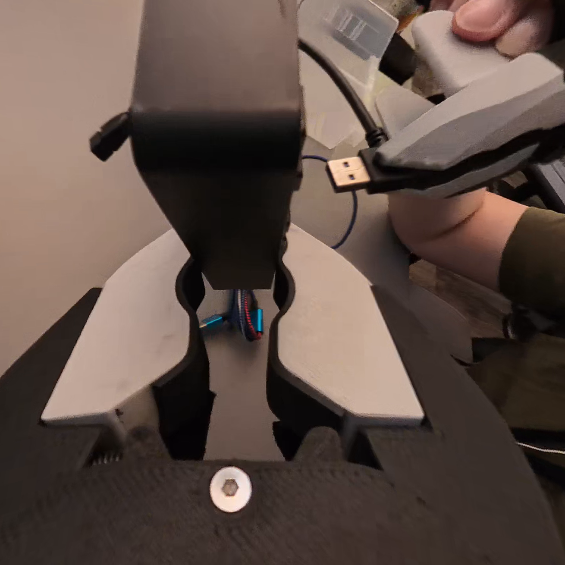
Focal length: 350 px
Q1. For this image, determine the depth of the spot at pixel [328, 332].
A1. 83 mm

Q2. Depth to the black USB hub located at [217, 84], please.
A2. 45 mm

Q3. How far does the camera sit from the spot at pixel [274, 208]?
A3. 62 mm

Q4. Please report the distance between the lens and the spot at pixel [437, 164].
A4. 123 mm

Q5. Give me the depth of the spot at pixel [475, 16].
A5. 122 mm

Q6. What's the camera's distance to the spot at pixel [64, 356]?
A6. 71 mm

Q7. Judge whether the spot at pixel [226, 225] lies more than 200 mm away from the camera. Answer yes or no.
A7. No

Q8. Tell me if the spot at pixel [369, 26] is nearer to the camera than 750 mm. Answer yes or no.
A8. Yes

